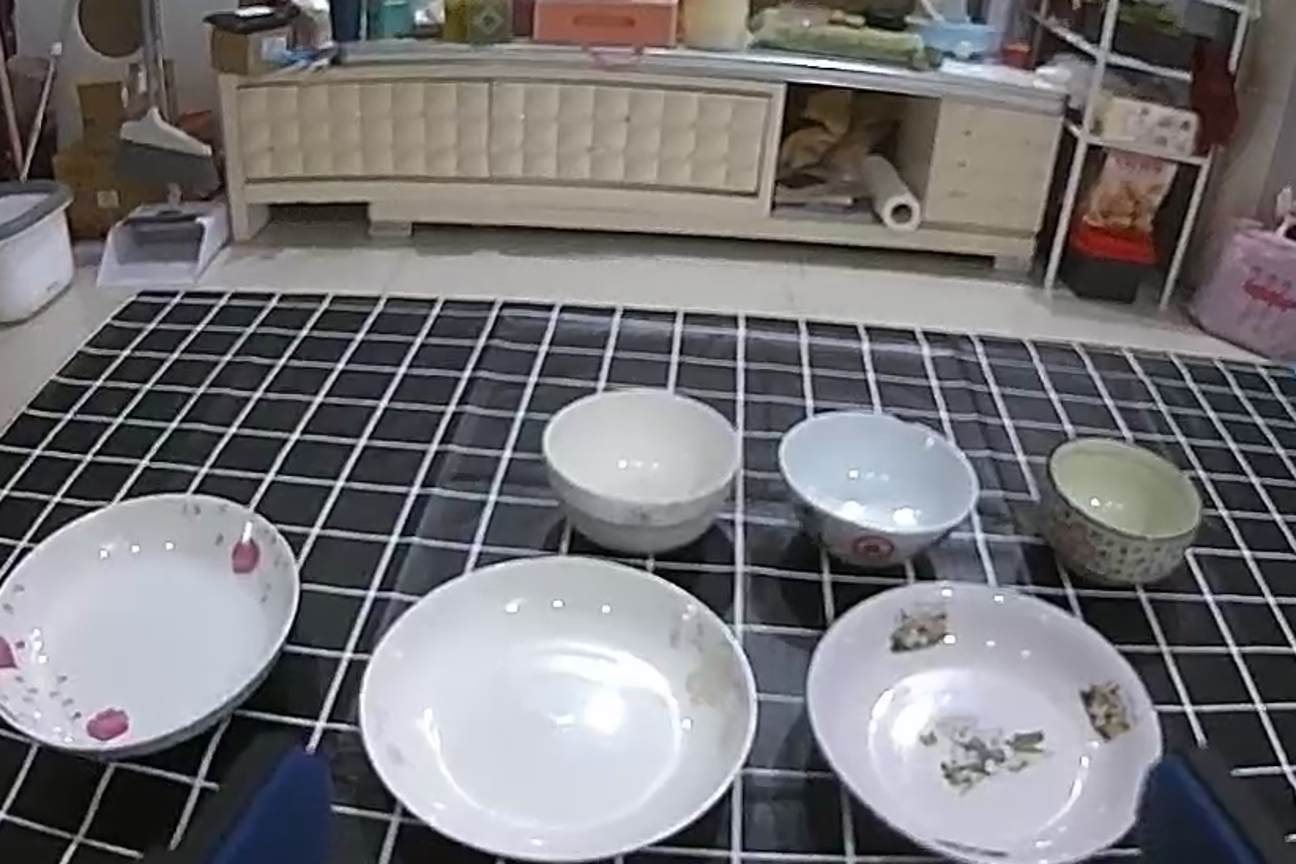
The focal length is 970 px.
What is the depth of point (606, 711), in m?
0.451
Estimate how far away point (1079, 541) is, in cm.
54.6
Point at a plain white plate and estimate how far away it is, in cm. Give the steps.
Location: (558, 702)
Endpoints: (358, 710), (756, 710)
Size in pixels = 756 - 358 = 398 px
Physical size ~ 18.4 cm
Distance from the camera = focal length * physical size / size in pixels = 970 * 18.4 / 398 = 44.8 cm
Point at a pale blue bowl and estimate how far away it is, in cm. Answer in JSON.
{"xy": [875, 486], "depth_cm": 59.6}
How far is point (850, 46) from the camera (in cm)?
181.5
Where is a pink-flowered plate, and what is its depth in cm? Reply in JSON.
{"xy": [139, 623], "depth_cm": 45.0}
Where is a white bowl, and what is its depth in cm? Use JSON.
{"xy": [637, 467], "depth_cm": 58.7}
